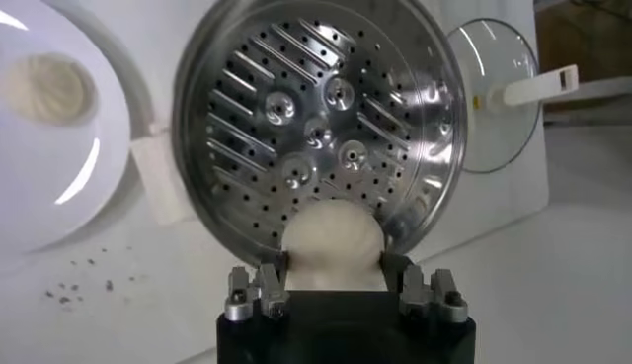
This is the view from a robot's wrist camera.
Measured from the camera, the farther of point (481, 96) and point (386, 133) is point (481, 96).
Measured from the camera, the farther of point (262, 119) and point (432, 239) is point (432, 239).
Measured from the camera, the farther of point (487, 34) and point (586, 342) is point (487, 34).
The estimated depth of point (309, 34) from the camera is 355 millimeters.
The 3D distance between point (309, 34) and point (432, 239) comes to 457 millimeters.
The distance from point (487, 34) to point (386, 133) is 387 millimeters.
